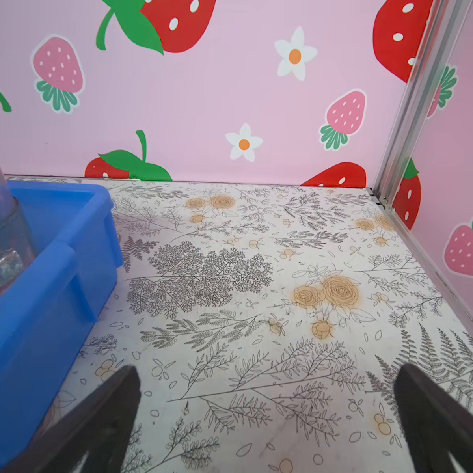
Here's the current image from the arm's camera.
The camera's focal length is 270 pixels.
**Question:** Tell the distance of the fingers tips to the blue plastic bin at (x=10, y=352).
[A] 12.9 cm
[B] 7.0 cm
**Answer:** A

